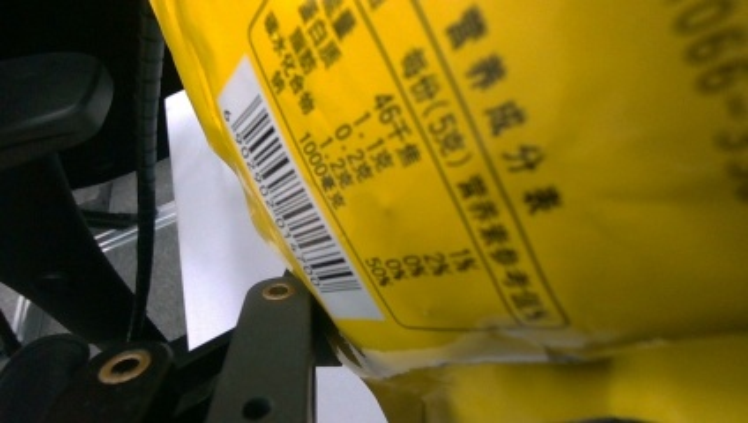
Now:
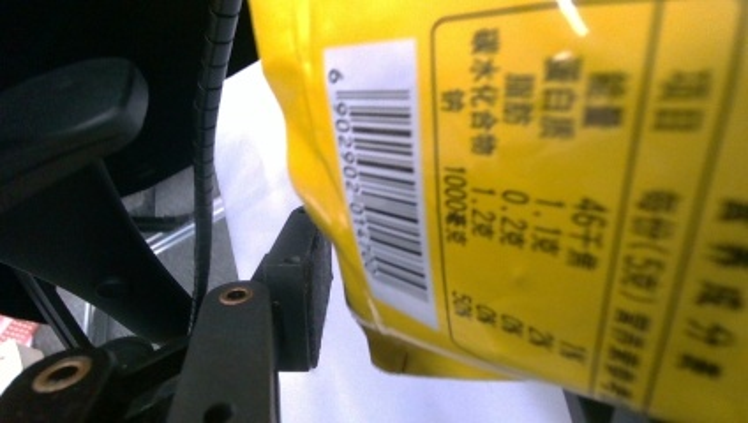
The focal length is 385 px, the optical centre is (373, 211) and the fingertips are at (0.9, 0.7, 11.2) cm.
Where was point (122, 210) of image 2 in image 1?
[71, 203]
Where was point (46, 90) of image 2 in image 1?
[5, 78]
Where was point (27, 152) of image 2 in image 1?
out of view
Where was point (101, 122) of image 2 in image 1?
[59, 117]
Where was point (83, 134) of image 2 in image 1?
[38, 128]
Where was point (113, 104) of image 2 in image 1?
[74, 101]
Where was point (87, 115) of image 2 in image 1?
[44, 109]
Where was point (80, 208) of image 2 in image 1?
[24, 199]
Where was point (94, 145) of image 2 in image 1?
[49, 139]
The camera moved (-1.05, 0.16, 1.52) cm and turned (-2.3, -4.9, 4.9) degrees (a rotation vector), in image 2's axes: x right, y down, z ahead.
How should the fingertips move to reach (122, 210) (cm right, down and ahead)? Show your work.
Same point in image 1: (71, 203)
Lens distortion: small
Corrected for the turn = (71, 203) rotated by (2.3, 4.9, -4.9) degrees = (121, 211)
Disparity in x = 121 - 122 = -1 px, too small to triangulate
Estimated depth ≈ 27.4 cm
Right of the camera ≈ -18.0 cm
Down from the camera ≈ 0.0 cm
Offset = (right, down, depth) - fingertips = (-18.0, 0.0, 27.4) - (0.9, 0.7, 11.2) = (-18.9, -0.7, 16.2) cm
Would closing now pinch that exact spot? no
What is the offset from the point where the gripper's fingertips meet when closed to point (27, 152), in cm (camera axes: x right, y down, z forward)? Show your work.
Same point in image 1: out of view, so can't triangulate
Estimated depth ≈ 19.1 cm
Right of the camera = (x - centre x) * depth / focal length = (27 - 373) * 19.1 / 385 = -17.2 cm
Down from the camera = (y - centre y) * depth / focal length = (152 - 211) * 19.1 / 385 = -2.9 cm
Offset = (right, down, depth) - fingertips = (-17.2, -2.9, 19.1) - (0.9, 0.7, 11.2) = (-18.1, -3.6, 7.9) cm
Would closing now pinch that exact spot? no
